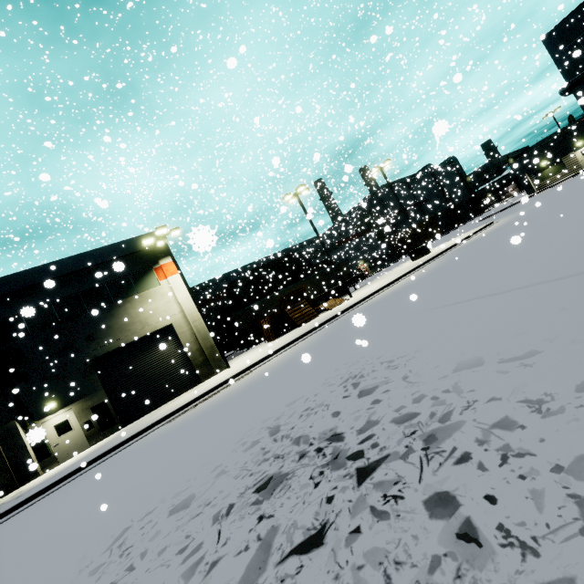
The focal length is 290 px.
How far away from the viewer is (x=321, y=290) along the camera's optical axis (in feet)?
108

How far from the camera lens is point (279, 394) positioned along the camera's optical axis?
7770mm

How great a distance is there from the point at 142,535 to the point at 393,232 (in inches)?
2633

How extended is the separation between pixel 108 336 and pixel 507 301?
20.3 m

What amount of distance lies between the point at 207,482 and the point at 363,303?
14.7m

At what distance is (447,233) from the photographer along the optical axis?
64562 millimetres

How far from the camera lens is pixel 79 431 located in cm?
1664

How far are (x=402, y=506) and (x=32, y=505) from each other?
13.8 m

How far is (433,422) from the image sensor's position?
3322mm

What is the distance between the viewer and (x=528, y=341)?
12.9 ft

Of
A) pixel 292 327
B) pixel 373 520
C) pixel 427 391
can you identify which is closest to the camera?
pixel 373 520

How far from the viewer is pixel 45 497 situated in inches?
409

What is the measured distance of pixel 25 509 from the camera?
33.4 ft

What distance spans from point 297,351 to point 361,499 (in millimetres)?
10374

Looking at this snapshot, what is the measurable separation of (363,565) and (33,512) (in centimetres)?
1216

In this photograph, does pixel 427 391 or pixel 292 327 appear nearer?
pixel 427 391

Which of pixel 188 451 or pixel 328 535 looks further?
pixel 188 451

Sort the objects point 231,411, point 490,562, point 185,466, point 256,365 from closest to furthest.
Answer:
point 490,562 < point 185,466 < point 231,411 < point 256,365

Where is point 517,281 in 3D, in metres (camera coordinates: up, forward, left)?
(0.24, 6.74, -5.21)

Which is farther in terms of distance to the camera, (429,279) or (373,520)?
(429,279)

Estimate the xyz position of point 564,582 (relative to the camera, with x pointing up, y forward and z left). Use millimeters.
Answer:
(-1496, 1503, -1402)

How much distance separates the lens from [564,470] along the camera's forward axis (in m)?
2.05

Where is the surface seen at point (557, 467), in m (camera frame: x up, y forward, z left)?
(-1.26, 2.10, -1.91)
